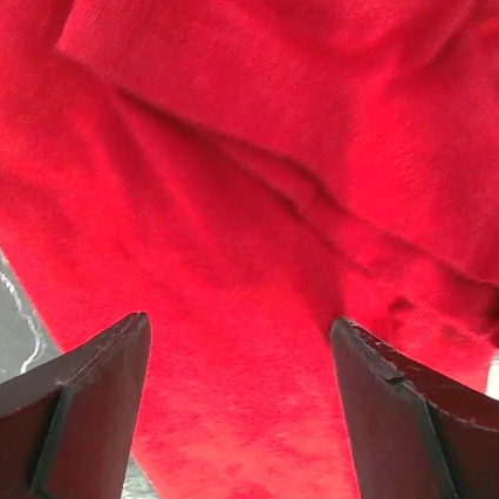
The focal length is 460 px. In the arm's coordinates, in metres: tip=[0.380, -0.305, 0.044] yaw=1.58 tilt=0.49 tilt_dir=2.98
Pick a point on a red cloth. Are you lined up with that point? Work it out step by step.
Red cloth: at (251, 164)
Where the gripper would land: (236, 299)
Gap right in the picture ≈ 0.003 m
Gap up in the picture ≈ 0.049 m
Picture right, in the arm's axes = (cos(yaw), sin(yaw)) = (cos(1.58), sin(1.58)) = (-0.009, 1.000)
Picture up, in the arm's axes = (-sin(yaw), cos(yaw)) = (-1.000, -0.009)
Move = gap right × picture right + gap up × picture up = 0.003 × (-0.009, 1.000) + 0.049 × (-1.000, -0.009) = (-0.049, 0.003) m
Target = tip + move = (0.380, -0.305) + (-0.049, 0.003) = (0.331, -0.302) m
Length of the move = √((-0.049)² + 0.003²) = 0.049 m
Lined up (within 0.02 m)? 0.049 ≥ 0.02, so no
